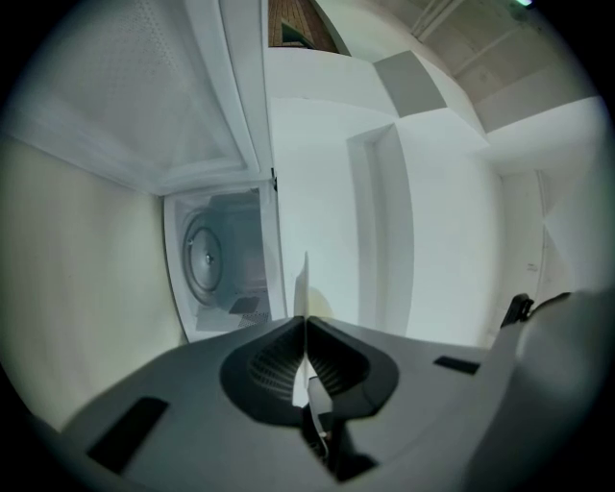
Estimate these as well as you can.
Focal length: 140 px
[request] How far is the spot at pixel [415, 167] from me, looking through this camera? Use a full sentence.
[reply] The spot at pixel [415, 167] sits 449 millimetres from the camera.
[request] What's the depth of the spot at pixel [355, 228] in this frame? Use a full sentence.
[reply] The depth of the spot at pixel [355, 228] is 586 millimetres.
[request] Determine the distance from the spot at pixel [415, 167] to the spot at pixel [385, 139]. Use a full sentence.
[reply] The vector from the spot at pixel [415, 167] to the spot at pixel [385, 139] has a length of 185 millimetres.
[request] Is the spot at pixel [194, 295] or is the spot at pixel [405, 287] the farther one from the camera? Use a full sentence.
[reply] Of the pair the spot at pixel [194, 295] and the spot at pixel [405, 287], the one farther out is the spot at pixel [405, 287].
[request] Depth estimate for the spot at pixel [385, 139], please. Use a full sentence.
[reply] Looking through the camera, the spot at pixel [385, 139] is about 505 millimetres away.
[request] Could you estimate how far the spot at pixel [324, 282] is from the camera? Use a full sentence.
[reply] The z-distance from the camera to the spot at pixel [324, 282] is 576 millimetres.
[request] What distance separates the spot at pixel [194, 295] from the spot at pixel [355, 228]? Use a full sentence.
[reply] distance from the spot at pixel [194, 295] to the spot at pixel [355, 228] is roughly 584 millimetres
